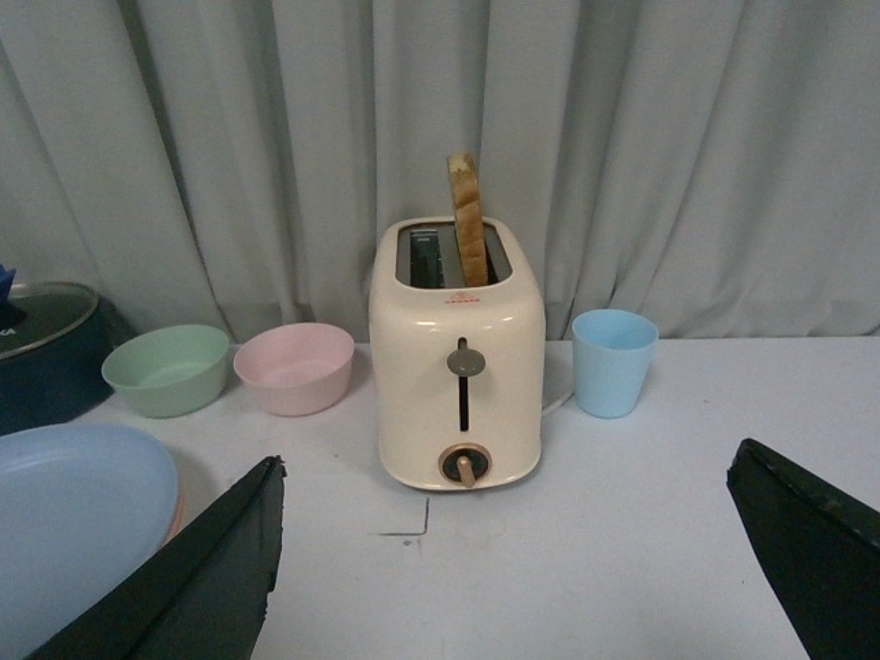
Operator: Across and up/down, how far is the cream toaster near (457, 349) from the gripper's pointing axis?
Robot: right 0.2 cm, down 11.4 cm
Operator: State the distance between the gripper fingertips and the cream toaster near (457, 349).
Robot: 25.2 cm
